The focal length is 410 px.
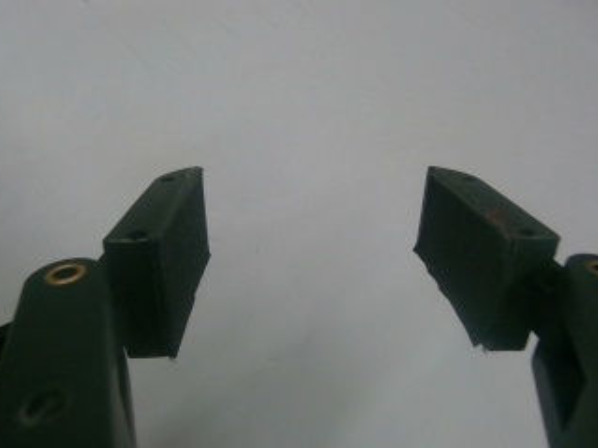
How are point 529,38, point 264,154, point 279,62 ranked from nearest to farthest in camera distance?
1. point 264,154
2. point 279,62
3. point 529,38

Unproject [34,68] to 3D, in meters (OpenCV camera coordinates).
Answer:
(-0.135, -0.080, 0.204)

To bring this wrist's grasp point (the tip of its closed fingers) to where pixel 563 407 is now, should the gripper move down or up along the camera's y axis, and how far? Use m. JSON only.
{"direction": "down", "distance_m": 0.034}

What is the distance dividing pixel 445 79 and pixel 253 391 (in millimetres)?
231

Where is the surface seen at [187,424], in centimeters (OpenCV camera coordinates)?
(-3.7, 6.7, 13.5)

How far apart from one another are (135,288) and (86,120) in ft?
0.494

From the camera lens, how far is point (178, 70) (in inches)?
8.83

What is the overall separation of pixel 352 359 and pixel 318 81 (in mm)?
162

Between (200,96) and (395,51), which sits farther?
(395,51)

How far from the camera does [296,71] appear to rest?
0.798ft

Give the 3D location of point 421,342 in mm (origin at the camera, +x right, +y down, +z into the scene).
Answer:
(51, 49, 168)

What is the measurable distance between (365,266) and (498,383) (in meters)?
0.072

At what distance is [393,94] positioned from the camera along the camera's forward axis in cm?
25.1

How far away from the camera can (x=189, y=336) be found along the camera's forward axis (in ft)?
0.492

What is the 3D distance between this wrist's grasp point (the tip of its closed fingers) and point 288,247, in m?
0.073

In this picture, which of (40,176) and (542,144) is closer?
(40,176)

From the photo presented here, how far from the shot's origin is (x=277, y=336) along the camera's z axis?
0.515ft

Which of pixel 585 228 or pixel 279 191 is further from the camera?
pixel 585 228

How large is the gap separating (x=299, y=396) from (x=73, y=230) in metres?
0.110

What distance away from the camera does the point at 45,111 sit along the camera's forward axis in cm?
19.1

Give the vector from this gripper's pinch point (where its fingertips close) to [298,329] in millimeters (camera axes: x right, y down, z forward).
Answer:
(-4, 46, 53)

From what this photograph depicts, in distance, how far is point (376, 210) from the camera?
0.657ft

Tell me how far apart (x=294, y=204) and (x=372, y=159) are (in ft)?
0.181

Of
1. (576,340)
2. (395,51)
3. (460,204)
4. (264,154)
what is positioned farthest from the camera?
(395,51)

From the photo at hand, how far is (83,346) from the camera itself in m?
0.057

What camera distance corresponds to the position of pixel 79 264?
74mm

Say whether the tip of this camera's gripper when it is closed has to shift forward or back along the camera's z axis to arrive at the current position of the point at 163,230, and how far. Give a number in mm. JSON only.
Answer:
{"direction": "back", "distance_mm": 31}
